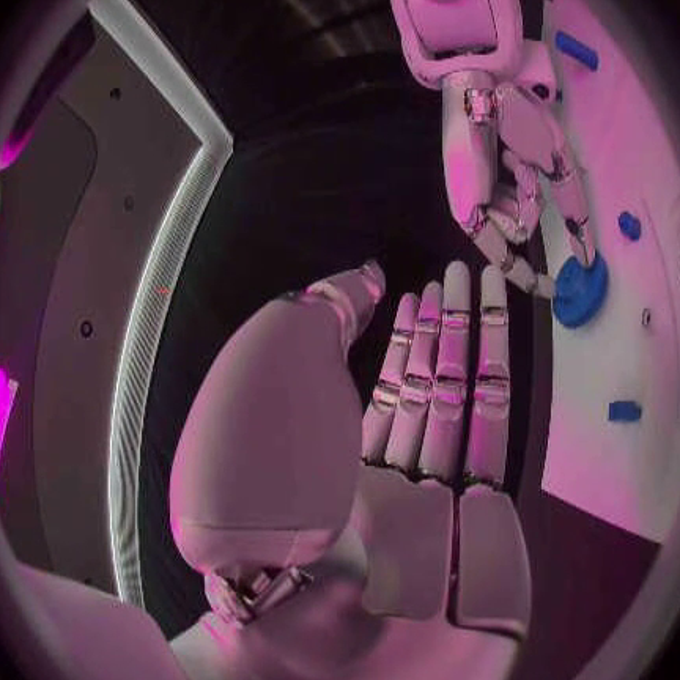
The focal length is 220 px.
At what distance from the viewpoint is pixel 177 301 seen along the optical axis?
0.97 metres

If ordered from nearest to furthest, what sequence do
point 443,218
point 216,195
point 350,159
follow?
point 443,218 < point 350,159 < point 216,195

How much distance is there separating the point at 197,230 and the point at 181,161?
0.41 m

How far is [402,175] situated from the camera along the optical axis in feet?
2.13

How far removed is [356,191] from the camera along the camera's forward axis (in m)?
0.70

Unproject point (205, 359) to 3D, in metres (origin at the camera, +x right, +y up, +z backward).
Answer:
(-0.551, -0.064, -0.782)

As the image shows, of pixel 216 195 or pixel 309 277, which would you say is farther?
pixel 216 195

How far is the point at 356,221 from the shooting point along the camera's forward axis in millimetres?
672

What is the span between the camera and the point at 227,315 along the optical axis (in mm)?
787

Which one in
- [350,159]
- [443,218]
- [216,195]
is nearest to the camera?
[443,218]

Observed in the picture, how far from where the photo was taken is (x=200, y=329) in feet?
2.74

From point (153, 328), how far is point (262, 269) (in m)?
0.79

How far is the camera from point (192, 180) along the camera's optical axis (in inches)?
40.63

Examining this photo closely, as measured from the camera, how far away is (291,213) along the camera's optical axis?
0.79m

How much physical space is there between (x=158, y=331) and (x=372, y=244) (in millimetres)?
1190

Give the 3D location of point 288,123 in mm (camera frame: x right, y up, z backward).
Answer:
(-299, 1012, -996)

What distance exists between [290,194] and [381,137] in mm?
428

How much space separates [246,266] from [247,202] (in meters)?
0.34

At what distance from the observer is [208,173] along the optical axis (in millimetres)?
1100

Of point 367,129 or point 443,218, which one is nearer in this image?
point 443,218

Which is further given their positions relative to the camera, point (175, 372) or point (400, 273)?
point (175, 372)

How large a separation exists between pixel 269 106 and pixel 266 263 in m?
0.95

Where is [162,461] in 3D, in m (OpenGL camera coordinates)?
(-0.872, -0.481, -0.781)
